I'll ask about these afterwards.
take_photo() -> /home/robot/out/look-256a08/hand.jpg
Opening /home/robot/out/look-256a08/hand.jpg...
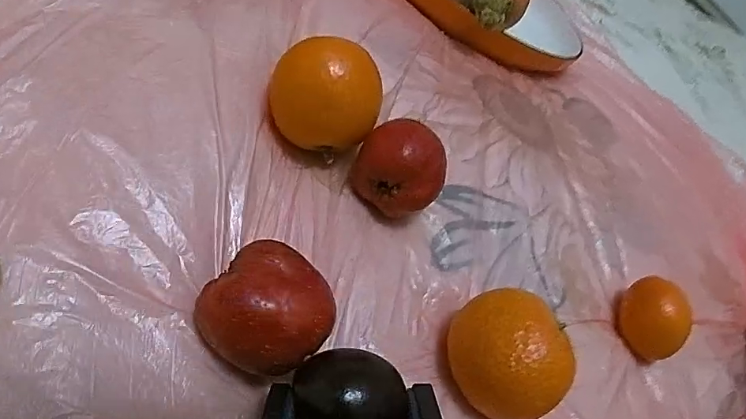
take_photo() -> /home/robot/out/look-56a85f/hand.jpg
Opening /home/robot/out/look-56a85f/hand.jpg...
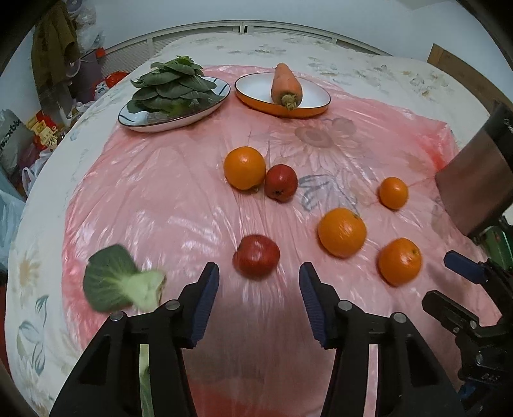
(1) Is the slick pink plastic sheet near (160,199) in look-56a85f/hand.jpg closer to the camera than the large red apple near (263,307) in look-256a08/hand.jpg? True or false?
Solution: false
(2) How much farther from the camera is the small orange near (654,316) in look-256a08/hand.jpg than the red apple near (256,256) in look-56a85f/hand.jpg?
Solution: 0.047m
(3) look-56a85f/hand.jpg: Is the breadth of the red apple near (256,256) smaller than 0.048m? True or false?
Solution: true
